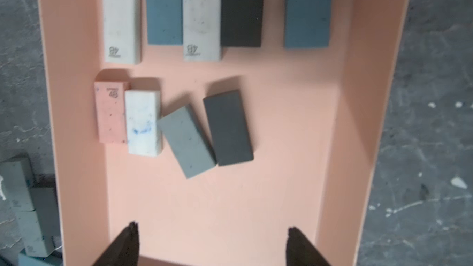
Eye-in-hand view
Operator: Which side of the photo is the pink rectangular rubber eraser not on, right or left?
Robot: Right.
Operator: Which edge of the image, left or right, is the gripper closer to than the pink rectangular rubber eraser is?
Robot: Right.
